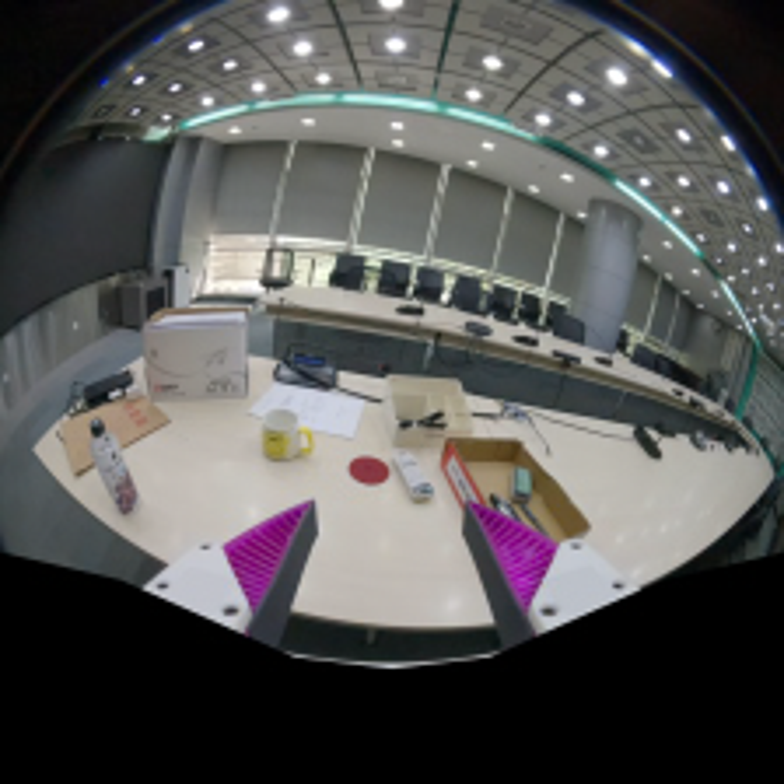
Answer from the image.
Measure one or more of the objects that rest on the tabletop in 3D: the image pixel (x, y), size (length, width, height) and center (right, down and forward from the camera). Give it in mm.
1. white remote control: [414, 481], [137, 47, 29], [39, 186, 647] mm

